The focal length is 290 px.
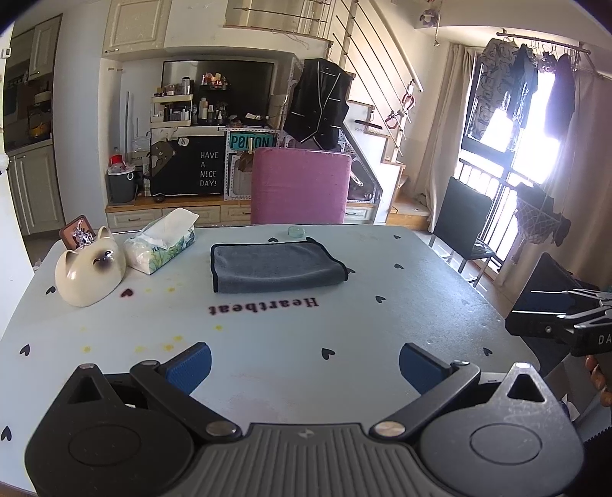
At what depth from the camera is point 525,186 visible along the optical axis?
136.9cm

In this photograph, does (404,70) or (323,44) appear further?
(404,70)

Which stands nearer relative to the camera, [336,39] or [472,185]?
[336,39]

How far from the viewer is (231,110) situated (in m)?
2.064

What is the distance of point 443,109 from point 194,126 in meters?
2.502

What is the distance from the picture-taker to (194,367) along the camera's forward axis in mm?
117

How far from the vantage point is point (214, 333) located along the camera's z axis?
18.84 inches

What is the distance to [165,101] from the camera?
1.628 metres

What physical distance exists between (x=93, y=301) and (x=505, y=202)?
10.069 feet

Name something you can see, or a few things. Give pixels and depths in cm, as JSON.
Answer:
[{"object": "cat bowl", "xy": [90, 270], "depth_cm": 43.7}, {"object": "tissue pack", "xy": [163, 244], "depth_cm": 56.6}, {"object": "gray towel", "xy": [277, 266], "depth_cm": 65.7}, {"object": "counter", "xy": [383, 268], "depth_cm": 74.3}]

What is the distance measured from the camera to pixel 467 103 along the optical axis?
219.4 centimetres

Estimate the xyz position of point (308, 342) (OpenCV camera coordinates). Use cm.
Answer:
(0.7, 11.4, 49.9)

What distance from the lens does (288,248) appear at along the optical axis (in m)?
0.731

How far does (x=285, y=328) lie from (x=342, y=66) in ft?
6.987

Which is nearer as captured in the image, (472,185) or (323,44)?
(323,44)

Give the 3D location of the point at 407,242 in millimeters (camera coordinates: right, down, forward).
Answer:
(344, -120, 906)

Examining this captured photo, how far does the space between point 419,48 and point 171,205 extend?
9.367ft

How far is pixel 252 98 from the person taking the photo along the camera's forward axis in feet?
6.842
